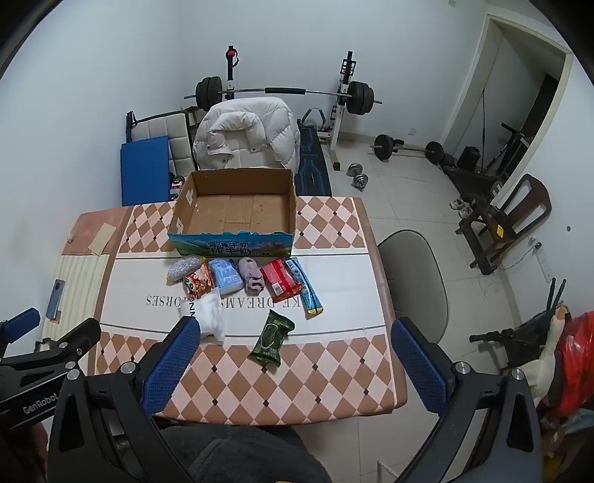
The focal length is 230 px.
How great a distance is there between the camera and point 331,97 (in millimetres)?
1915

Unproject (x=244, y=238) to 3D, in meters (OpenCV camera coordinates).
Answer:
(-0.131, -0.036, 0.578)

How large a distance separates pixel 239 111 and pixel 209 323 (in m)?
1.08

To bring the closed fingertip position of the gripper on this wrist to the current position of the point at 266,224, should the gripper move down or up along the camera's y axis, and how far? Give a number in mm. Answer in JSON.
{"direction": "up", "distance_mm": 121}

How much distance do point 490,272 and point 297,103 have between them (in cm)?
251.6

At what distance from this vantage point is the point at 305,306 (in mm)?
568

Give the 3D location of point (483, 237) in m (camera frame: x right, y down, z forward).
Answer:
(1.945, -0.160, 1.761)

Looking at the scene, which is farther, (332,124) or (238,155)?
(332,124)

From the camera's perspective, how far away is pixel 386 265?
2.234ft

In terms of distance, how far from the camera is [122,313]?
0.49 m

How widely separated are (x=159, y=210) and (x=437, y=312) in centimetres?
94.9

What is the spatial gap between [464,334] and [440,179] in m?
1.87

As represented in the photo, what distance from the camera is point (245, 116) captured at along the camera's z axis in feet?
3.44

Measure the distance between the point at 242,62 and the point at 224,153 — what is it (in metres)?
1.25

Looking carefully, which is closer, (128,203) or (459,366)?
(459,366)

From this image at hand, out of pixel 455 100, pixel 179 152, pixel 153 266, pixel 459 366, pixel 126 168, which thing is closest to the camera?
pixel 459 366

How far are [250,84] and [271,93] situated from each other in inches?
13.58

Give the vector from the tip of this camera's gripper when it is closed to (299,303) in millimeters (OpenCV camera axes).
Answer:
(9, 93, 441)

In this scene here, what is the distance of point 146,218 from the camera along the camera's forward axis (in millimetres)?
681

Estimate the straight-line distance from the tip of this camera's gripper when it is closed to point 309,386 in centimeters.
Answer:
42.6

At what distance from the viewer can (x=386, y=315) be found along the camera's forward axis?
56.5cm

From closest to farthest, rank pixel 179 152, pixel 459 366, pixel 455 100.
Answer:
pixel 459 366
pixel 179 152
pixel 455 100

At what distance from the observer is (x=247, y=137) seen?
116.7 cm

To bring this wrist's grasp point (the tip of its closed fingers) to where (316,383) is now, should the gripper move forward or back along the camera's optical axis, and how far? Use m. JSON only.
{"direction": "forward", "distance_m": 0.332}

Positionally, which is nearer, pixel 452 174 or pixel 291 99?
pixel 291 99

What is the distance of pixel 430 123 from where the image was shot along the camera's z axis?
213.5cm

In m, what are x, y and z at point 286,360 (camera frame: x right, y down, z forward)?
(-0.021, 0.251, 0.488)
